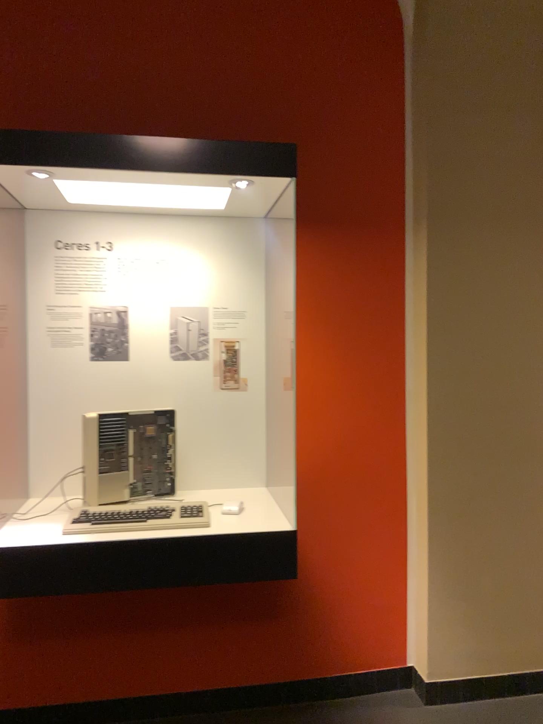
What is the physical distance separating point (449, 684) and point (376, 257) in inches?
70.5

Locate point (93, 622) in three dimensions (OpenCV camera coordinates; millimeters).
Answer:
(-680, 1029, 2318)

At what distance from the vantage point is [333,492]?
8.17 feet

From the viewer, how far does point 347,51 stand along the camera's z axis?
250cm

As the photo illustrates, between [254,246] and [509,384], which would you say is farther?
[509,384]

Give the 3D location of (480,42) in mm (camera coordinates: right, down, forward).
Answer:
(855, -1266, 2453)

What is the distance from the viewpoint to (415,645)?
8.24 feet

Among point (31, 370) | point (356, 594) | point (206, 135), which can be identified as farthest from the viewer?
point (356, 594)

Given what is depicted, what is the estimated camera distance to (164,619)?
2.37 meters

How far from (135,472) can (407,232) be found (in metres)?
1.51

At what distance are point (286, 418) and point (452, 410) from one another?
0.69 metres

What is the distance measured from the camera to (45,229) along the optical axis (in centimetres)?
192

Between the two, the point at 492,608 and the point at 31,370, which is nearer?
the point at 31,370

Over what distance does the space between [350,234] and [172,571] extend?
4.87 ft

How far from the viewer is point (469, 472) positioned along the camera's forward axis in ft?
8.09

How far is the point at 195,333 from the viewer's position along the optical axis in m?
1.80

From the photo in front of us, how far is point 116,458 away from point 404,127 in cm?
178

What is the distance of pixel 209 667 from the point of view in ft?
7.94

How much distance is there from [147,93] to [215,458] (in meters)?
1.46

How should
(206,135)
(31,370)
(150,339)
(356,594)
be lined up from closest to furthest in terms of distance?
(150,339) < (31,370) < (206,135) < (356,594)

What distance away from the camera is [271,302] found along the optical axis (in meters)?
1.84

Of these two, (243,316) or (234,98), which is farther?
(234,98)

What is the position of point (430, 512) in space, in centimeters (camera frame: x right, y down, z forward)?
(64, 64, 244)
